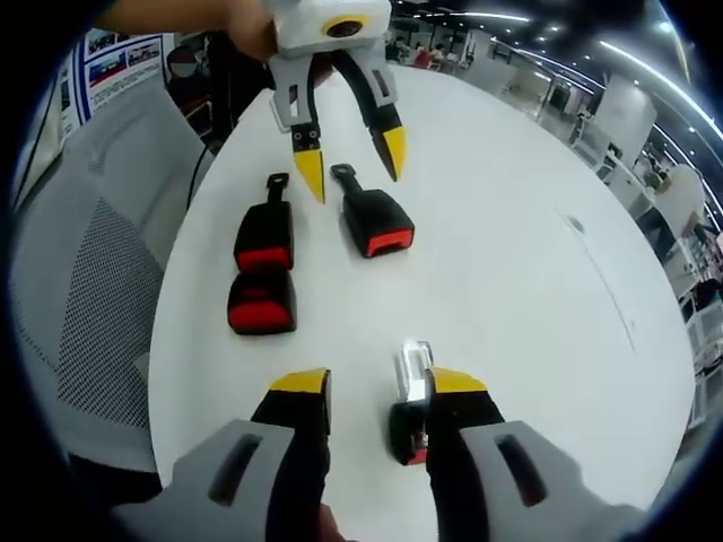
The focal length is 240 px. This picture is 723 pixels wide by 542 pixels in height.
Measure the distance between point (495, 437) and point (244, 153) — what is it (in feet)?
1.48

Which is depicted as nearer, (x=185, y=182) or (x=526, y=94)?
(x=185, y=182)

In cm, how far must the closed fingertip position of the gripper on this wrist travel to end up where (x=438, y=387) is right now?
4.6

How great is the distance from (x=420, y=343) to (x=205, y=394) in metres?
0.18

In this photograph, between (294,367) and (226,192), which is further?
(226,192)

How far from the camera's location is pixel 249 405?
0.450ft

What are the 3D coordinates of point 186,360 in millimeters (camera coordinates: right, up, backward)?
(-149, -74, -145)

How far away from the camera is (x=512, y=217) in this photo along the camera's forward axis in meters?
0.31

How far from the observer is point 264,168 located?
304mm

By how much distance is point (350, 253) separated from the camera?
22.9cm

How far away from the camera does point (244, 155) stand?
1.074ft

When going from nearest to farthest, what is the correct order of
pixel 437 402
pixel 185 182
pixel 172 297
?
pixel 437 402 < pixel 172 297 < pixel 185 182

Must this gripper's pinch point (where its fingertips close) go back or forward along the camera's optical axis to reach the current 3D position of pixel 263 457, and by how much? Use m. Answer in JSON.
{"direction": "back", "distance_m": 0.080}

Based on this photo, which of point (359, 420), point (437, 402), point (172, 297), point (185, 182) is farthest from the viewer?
point (185, 182)

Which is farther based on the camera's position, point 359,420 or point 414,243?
point 414,243

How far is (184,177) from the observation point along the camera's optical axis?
0.847 ft

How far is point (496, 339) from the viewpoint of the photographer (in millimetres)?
191

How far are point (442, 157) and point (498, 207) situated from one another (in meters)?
0.14

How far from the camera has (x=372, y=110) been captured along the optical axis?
0.17m

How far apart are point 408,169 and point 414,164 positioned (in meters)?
0.02

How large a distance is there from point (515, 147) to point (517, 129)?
0.25 metres

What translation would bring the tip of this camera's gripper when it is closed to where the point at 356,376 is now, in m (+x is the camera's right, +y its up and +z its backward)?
(-0.012, -0.015, -0.037)

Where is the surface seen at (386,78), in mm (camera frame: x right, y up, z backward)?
(15, 158, -149)

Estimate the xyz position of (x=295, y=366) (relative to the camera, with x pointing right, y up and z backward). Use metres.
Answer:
(-0.053, -0.070, -0.161)

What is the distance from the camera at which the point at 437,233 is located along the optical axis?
26.1cm

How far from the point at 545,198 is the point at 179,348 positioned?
603mm

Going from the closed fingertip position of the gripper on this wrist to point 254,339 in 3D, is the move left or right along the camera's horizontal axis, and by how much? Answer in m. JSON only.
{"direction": "left", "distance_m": 0.093}
